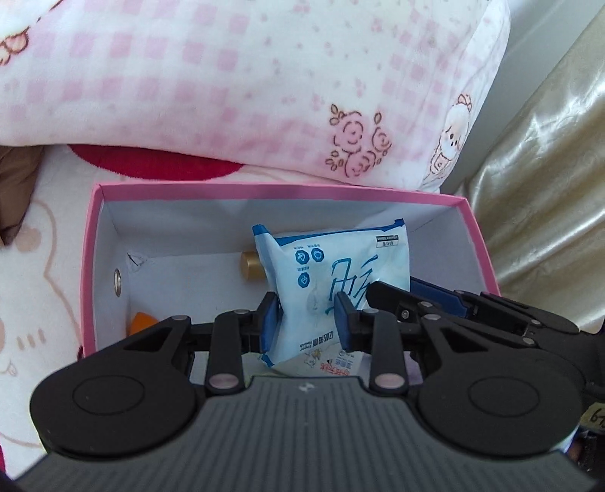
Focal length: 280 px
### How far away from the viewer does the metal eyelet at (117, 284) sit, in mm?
roughly 150 millimetres

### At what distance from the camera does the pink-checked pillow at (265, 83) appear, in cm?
roughly 19.5 centimetres

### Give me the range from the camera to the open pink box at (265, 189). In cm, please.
roughly 14.7 centimetres

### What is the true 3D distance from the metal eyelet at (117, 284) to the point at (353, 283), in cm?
roughly 14.9 centimetres

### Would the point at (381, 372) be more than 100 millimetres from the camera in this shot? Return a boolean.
false

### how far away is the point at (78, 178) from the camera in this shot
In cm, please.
roughly 18.3 centimetres

